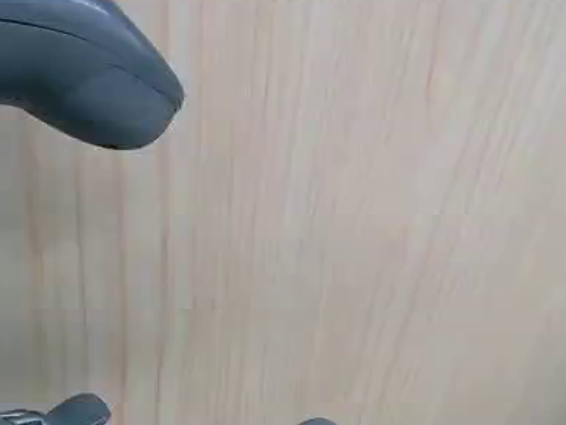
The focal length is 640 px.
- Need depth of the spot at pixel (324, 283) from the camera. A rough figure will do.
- ~23 cm.
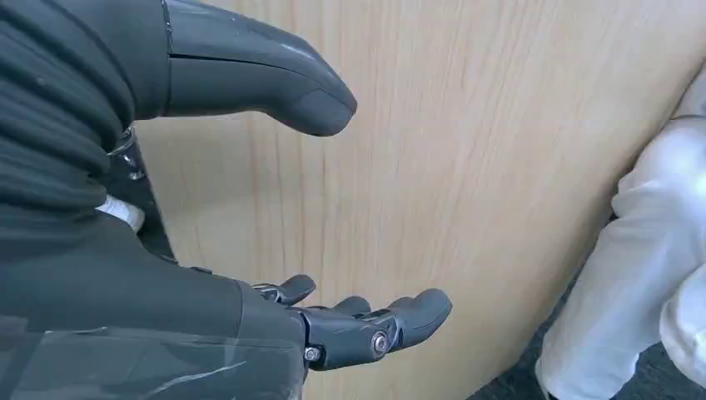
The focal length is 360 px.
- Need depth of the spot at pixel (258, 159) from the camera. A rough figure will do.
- ~17 cm.
